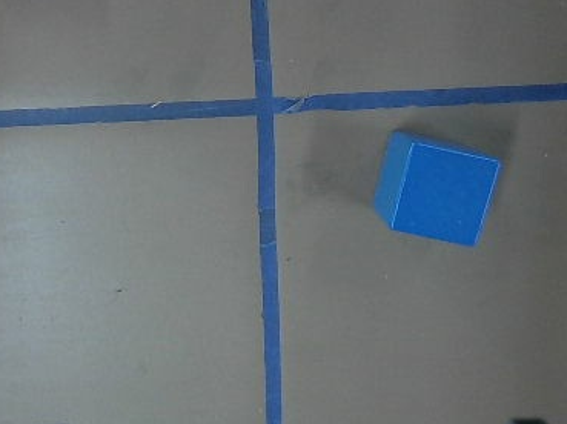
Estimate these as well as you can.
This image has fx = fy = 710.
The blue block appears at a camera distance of 37.8 cm.
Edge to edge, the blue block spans 6.0 cm.
